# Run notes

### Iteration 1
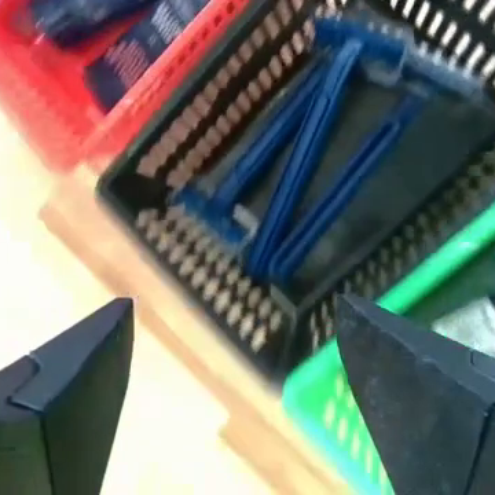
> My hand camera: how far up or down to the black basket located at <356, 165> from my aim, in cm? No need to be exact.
2 centimeters up.

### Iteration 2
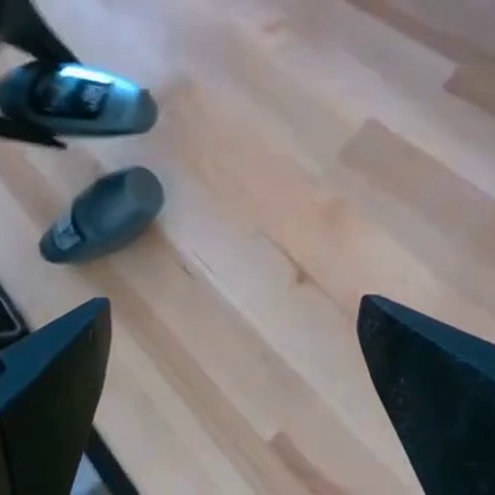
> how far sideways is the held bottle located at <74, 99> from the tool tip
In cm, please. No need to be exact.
8 centimeters left.
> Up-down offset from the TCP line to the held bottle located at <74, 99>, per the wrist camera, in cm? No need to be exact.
4 centimeters up.
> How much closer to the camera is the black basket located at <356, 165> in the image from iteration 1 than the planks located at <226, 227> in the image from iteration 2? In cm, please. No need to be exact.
9 centimeters.

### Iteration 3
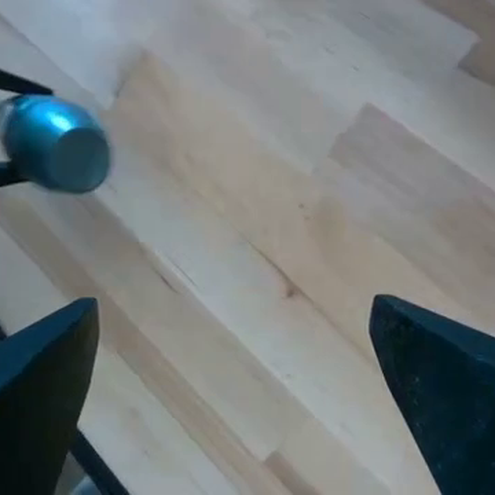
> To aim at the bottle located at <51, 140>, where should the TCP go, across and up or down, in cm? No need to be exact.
8 centimeters left and 3 centimeters up.
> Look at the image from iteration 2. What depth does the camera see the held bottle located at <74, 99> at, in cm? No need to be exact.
25 centimeters.
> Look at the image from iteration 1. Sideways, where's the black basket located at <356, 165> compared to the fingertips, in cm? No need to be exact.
6 centimeters right.
